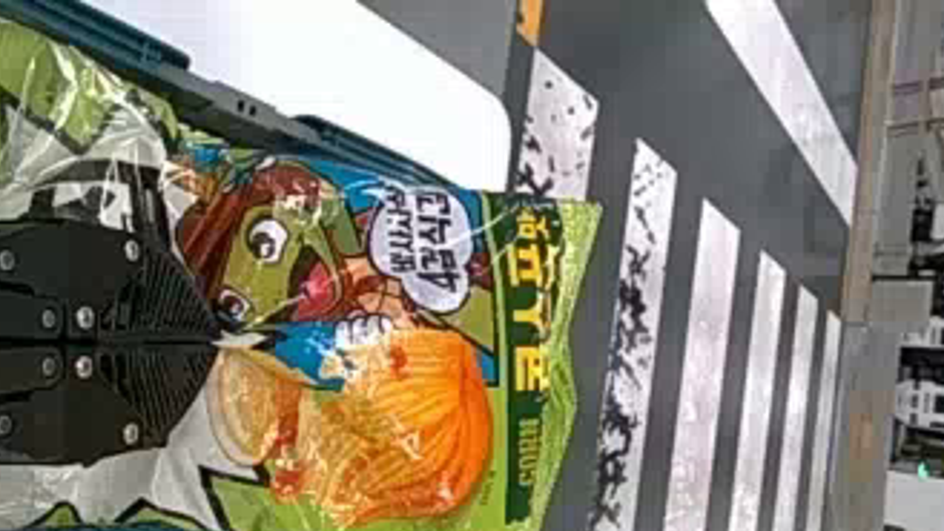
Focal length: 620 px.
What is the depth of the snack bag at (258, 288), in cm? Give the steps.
True size ≈ 15.3 cm
Edge pixels: (201, 527), (291, 156)
Size in the image = √((291 - 201)² + (527 - 156)²) = 382 px
Depth = focal length × true size / size in the image = 620 × 15.3 / 382 = 24.8 cm
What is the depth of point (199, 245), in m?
0.246
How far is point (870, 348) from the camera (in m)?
5.967
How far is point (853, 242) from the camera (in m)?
5.577
